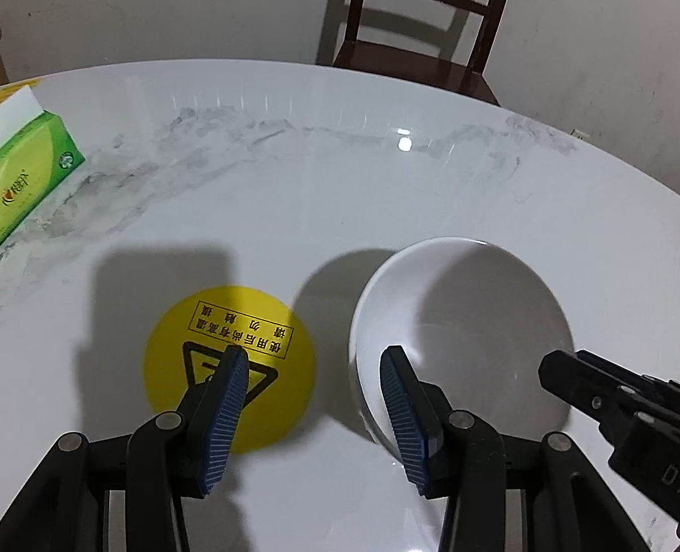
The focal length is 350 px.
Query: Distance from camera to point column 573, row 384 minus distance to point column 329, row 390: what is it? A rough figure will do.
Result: Looks like -6 centimetres.
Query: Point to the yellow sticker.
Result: column 285, row 389
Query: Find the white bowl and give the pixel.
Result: column 462, row 333
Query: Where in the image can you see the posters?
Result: I can't see the posters here.
